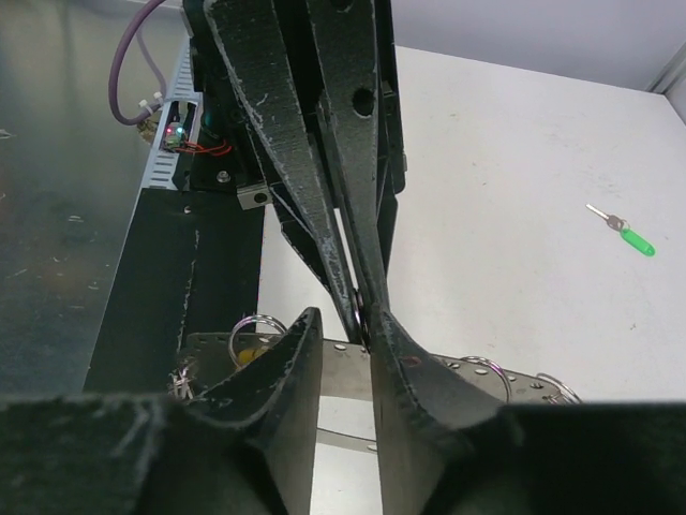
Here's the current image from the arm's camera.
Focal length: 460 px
| the point at (252,137) distance from viewpoint (centimeters) | 16 |
| deeper object, the point at (685,180) vs the point at (152,123) | point at (685,180) |
| distance the point at (606,165) to the point at (550,111) (centimeters) | 13 |
| closer to camera (the point at (81,166) vs the point at (39,307)) | point at (39,307) |
| distance between the point at (252,137) and the point at (39,307) (centimeters) | 32 |
| the point at (550,111) camera range (centimeters) | 72 |
| distance between the point at (81,166) and the point at (152,123) (centimeters) | 10 |
